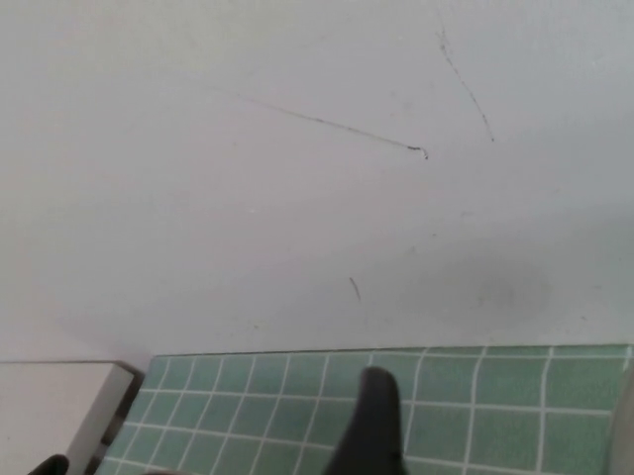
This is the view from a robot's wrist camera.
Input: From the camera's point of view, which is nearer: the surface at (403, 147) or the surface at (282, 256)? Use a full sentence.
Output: Between the surface at (403, 147) and the surface at (282, 256), the lens is nearest to the surface at (403, 147).
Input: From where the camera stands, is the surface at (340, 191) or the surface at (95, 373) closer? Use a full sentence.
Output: Of the surface at (340, 191) and the surface at (95, 373), the shallower in depth is the surface at (340, 191).
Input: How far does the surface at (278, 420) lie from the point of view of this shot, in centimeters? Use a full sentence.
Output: Seen from the camera, the surface at (278, 420) lies at a depth of 54.7 cm.
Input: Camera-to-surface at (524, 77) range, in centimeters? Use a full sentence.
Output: From the lens, the surface at (524, 77) is about 25.7 cm away.
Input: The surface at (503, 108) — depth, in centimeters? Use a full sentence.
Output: The estimated depth of the surface at (503, 108) from the camera is 27.4 cm.
